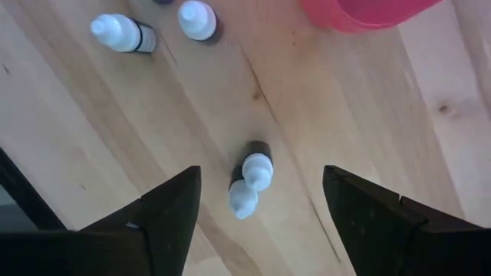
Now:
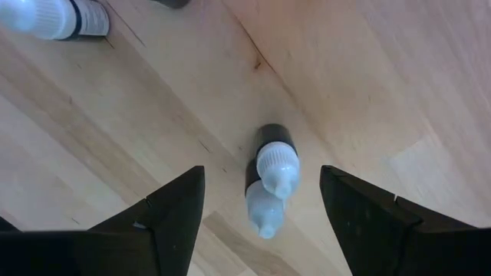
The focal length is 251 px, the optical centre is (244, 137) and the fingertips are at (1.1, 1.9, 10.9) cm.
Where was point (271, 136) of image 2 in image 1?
[256, 149]
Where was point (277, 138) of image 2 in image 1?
[261, 151]
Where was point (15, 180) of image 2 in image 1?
[45, 146]
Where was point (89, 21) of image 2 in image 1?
[146, 42]
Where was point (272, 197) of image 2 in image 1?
[250, 191]
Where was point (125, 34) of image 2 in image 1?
[165, 53]
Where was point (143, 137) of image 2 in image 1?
[158, 132]
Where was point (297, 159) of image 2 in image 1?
[272, 169]
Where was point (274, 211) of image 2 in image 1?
[249, 201]
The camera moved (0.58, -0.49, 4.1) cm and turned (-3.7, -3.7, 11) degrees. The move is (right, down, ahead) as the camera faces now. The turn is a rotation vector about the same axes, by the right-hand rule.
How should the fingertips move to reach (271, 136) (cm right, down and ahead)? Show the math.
Match in image 1: (256, 149)
Lens distortion: small
Corrected for the turn = (256, 149) rotated by (3.7, 3.7, -11) degrees = (273, 129)
Disparity in y = 129 − 136 = -7 px, too small to triangulate
Depth by eye ≈ 11.9 cm
Right of the camera = (x − centre x) × depth ÷ focal length = (271 − 244) × 11.9 ÷ 251 = 1.3 cm
Down from the camera = (y − centre y) × depth ÷ focal length = (136 − 137) × 11.9 ÷ 251 = 0.0 cm
From the fingertips = (right, down, depth) − fingertips = (1.3, 0.0, 11.9) − (1.1, 1.9, 10.9) = (0.2, -1.9, 1.0) cm
Between the fingers? no
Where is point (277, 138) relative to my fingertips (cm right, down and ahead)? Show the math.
Match in image 1: (261, 151)
Lens distortion: small
Corrected for the turn = (261, 151) rotated by (3.7, 3.7, -11) degrees = (278, 130)
Disparity in y = 130 − 138 = -8 px, too small to triangulate
Depth by eye ≈ 11.5 cm
Right of the camera = (x − centre x) × depth ÷ focal length = (277 − 244) × 11.5 ÷ 251 = 1.5 cm
Down from the camera = (y − centre y) × depth ÷ focal length = (138 − 137) × 11.5 ÷ 251 = 0.0 cm
From the fingertips = (right, down, depth) − fingertips = (1.5, 0.0, 11.5) − (1.1, 1.9, 10.9) = (0.4, -1.9, 0.6) cm
Between the fingers? maybe
